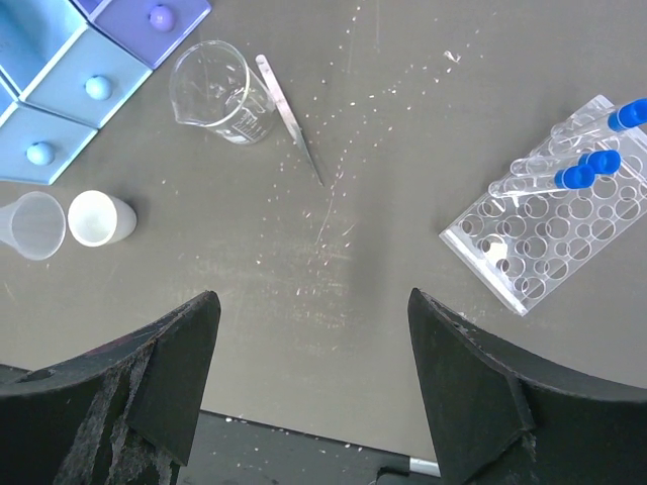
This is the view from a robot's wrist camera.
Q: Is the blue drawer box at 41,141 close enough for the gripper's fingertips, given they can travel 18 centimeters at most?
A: No.
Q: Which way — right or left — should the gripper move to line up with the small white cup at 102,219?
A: left
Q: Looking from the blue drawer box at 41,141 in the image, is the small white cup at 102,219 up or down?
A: down
